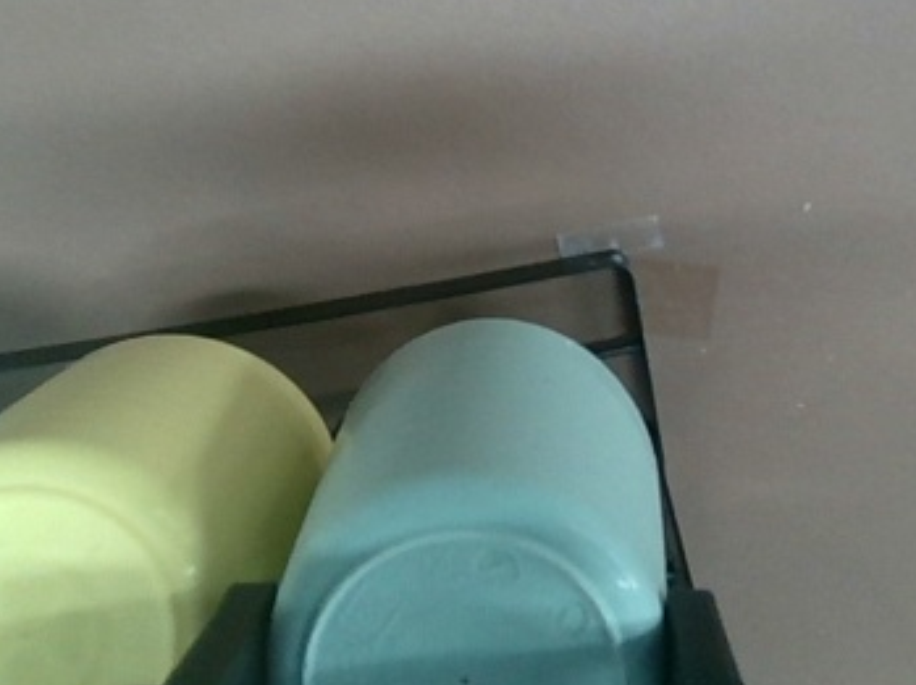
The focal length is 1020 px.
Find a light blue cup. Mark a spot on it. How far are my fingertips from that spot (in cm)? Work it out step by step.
Where the fingertips would meet: at (477, 639), depth ≈ 16.4 cm
Light blue cup: at (465, 639), depth ≈ 13.8 cm
Ahead = object depth - fingertip depth = 13.8 - 16.4 = -2.6 cm
Right of the fingertips ≈ 0.0 cm
Down from the fingertips ≈ -0.9 cm
Straight-line distance = √(ahead² + right² + down²) = √((-2.6)² + 0.0² + (-0.9)²) = 2.8 cm
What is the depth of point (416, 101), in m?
0.285
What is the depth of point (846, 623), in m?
0.339
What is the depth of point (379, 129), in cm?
28.7
